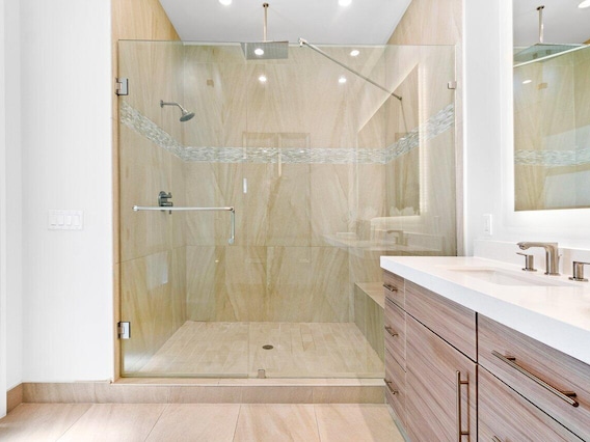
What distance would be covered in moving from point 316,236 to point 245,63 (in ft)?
4.23

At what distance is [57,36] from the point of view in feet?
6.90

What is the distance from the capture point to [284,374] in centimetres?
223

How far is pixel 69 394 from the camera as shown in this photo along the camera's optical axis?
2092 millimetres

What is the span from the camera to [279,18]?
9.68ft

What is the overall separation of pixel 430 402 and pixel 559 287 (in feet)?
1.98

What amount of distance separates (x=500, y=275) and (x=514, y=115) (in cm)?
84

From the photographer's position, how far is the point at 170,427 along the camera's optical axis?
6.02 feet

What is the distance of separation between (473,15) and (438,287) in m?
1.69

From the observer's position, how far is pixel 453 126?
2.15m

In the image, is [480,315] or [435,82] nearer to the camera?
[480,315]

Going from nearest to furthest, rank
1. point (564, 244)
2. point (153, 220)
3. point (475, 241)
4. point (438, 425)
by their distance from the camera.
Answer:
point (438, 425) < point (564, 244) < point (475, 241) < point (153, 220)

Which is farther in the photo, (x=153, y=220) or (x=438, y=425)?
(x=153, y=220)

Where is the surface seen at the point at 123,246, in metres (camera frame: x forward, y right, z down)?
(2.22, -1.07, 0.16)

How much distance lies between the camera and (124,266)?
2.23m

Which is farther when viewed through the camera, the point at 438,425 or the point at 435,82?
the point at 435,82

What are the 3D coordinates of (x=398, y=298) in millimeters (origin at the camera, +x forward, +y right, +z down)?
(1690, 493, 369)

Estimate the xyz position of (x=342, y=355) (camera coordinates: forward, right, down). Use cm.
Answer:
(235, 31, 89)

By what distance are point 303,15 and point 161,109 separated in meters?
1.41

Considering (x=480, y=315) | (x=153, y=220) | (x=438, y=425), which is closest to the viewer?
(x=480, y=315)

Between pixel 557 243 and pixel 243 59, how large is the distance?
2107 millimetres

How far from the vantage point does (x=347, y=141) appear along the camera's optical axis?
8.35 ft

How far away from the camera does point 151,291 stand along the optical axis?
247 centimetres
